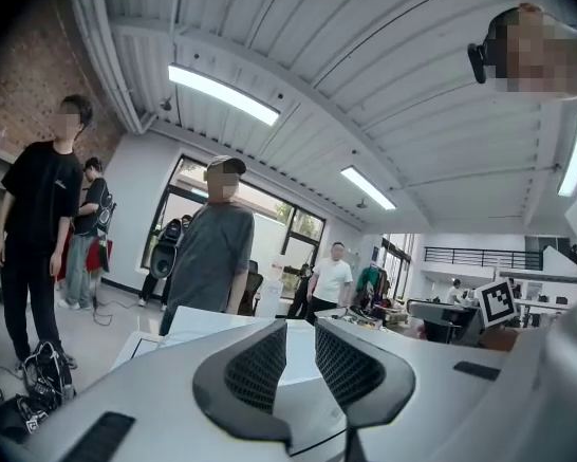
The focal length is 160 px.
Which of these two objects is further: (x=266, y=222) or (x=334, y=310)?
(x=266, y=222)

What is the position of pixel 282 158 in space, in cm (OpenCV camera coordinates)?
(-11.3, -127.6, 268.5)

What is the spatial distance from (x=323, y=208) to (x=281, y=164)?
155.1 centimetres

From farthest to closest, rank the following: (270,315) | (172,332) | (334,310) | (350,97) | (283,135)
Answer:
(270,315) → (283,135) → (334,310) → (350,97) → (172,332)

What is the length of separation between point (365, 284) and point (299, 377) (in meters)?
4.536

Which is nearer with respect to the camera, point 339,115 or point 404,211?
point 339,115

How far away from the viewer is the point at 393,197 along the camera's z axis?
2615 millimetres

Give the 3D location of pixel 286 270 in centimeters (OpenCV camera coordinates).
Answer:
(-4.4, 92.2, 368.8)

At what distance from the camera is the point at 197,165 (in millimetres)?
2864

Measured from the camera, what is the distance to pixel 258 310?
263.9 cm

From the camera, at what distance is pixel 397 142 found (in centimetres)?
154.3

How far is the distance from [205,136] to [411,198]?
3.743 m

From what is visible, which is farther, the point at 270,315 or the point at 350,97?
the point at 270,315

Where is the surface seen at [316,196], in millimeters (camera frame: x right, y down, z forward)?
(637, -811, 3611)

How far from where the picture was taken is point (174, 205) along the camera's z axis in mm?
2704

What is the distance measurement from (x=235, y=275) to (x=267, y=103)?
6.390ft

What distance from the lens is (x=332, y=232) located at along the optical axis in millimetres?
3943

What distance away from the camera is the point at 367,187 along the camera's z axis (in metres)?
2.064

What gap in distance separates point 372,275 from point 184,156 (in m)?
5.345

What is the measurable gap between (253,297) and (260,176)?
91.44 inches

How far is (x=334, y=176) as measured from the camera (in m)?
2.733

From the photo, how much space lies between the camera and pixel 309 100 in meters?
1.312

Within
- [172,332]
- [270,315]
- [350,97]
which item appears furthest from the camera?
[270,315]
